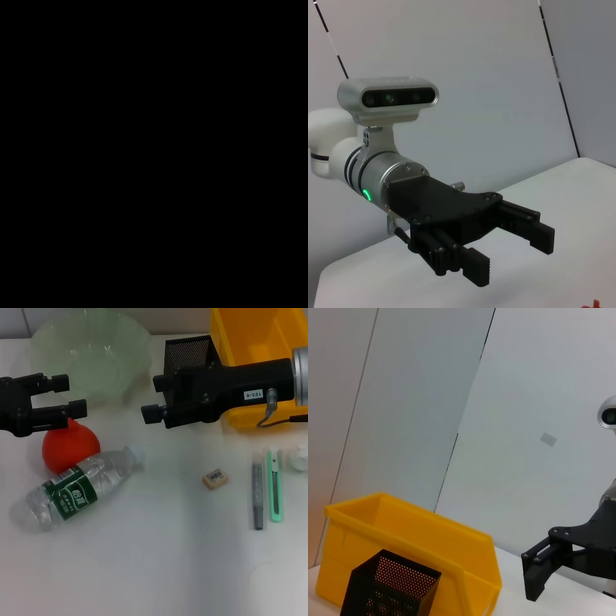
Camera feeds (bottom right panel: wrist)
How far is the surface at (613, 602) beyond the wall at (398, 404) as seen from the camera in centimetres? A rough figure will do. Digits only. 17
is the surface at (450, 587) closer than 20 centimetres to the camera No
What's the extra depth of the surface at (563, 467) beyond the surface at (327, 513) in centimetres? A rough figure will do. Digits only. 41
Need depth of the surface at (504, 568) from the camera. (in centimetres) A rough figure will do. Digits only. 80
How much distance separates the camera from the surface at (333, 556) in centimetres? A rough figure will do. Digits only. 47
